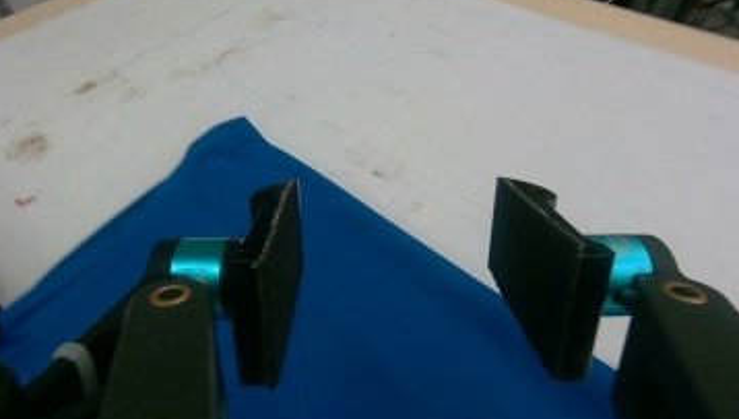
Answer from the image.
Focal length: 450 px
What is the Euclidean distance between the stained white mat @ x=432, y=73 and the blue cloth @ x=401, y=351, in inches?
8.0 inches
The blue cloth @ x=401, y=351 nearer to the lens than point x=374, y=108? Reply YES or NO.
YES
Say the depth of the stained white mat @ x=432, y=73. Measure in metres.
0.313 metres
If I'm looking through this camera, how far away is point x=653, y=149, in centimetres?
25.3 centimetres
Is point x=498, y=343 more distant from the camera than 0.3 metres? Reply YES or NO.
NO
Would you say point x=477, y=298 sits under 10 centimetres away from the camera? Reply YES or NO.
NO
